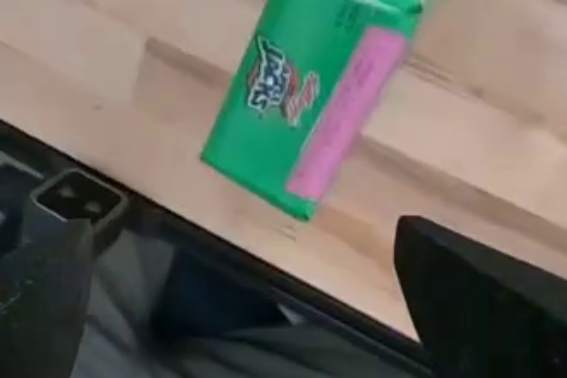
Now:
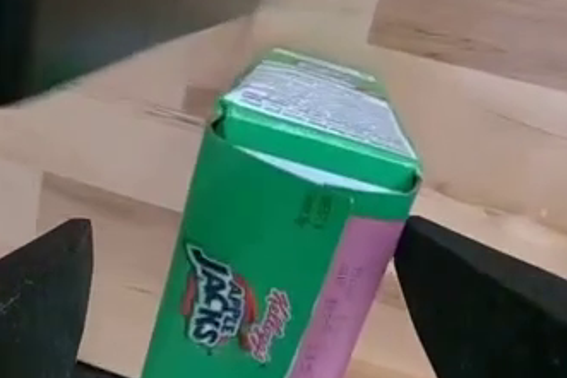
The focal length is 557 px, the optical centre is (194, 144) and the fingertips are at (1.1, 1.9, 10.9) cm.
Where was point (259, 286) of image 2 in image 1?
[301, 68]
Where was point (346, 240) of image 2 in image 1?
[364, 42]
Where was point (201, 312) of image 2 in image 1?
[259, 85]
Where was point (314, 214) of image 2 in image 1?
[346, 18]
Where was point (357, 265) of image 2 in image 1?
[369, 62]
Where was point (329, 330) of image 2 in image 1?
[344, 108]
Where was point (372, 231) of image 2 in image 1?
[383, 39]
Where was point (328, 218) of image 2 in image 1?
[355, 22]
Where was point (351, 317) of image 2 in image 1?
[361, 100]
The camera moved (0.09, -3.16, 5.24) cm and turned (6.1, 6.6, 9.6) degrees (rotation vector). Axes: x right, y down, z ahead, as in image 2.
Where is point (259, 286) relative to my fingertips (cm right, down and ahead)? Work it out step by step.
In image 1: (301, 68)
Lens distortion: small
Corrected for the turn = (301, 68) rotated by (-6.1, -6.6, -9.6) degrees = (226, 117)
Parallax in y = 117 - 286 = -169 px
Pixels from centre = 117 - 144 = -27 px
Depth = (focal length * move down - pixels from centre * move ahead) / parallax = (557 * (-3.16) - (-27) * 5.24) / (-169) = (-1760.12 - (-141.48)) / (-169) = -1618.64 / (-169) = 9.6 cm
Right of the camera = (x - centre x) * depth / focal length = (259 - 194) * 9.6 / 557 = 1.1 cm
Down from the camera = (y - centre y) * depth / focal length = (286 - 144) * 9.6 / 557 = 2.4 cm
Offset = (right, down, depth) - fingertips = (1.1, 2.4, 9.6) - (1.1, 1.9, 10.9) = (0.0, 0.5, -1.3) cm
Would closing now pinch that exact spot? yes
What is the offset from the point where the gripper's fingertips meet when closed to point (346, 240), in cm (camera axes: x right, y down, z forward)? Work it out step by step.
In image 1: (364, 42)
Lens distortion: small
Corrected for the turn = (364, 42) rotated by (-6.1, -6.6, -9.6) degrees = (281, 84)
Parallax in y = 84 - 240 = -156 px
Pixels from centre = 84 - 144 = -60 px
Depth = (focal length * move down - pixels from centre * move ahead) / parallax = (557 * (-3.16) - (-60) * 5.24) / (-156) = (-1760.12 - (-314.4)) / (-156) = -1445.72 / (-156) = 9.3 cm
Right of the camera = (x - centre x) * depth / focal length = (346 - 194) * 9.3 / 557 = 2.5 cm
Down from the camera = (y - centre y) * depth / focal length = (240 - 144) * 9.3 / 557 = 1.6 cm
Offset = (right, down, depth) - fingertips = (2.5, 1.6, 9.3) - (1.1, 1.9, 10.9) = (1.4, -0.3, -1.6) cm
Would closing now pinch that exact spot? yes
